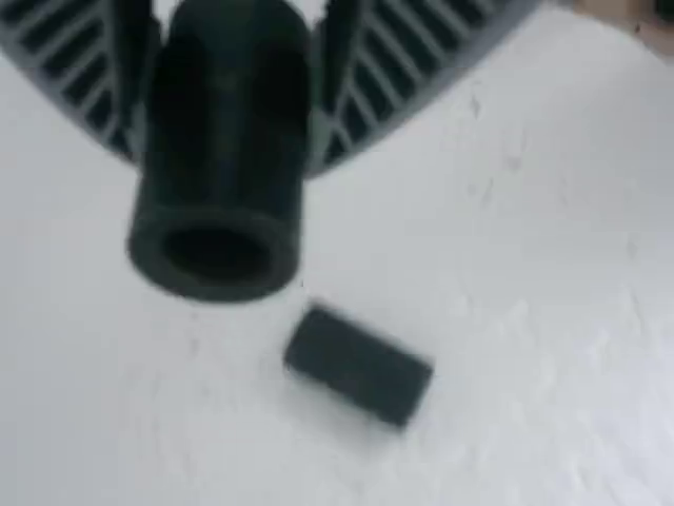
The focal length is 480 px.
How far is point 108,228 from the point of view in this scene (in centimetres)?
24.5

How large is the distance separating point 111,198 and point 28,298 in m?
0.071

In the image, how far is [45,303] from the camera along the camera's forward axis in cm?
25.2

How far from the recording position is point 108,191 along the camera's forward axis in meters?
0.241

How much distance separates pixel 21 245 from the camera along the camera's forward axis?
244mm

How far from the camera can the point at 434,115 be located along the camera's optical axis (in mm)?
238

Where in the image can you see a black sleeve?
[216,200]

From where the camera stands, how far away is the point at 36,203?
240 mm

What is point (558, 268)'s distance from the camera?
0.261 m

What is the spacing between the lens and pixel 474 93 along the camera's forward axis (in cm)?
23.7

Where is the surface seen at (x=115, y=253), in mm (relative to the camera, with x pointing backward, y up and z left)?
(-248, -4, 111)

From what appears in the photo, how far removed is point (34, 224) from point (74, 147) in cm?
4.5

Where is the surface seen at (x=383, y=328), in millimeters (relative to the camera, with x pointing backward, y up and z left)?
(-264, -46, -29)

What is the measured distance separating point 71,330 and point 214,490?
4.83 inches
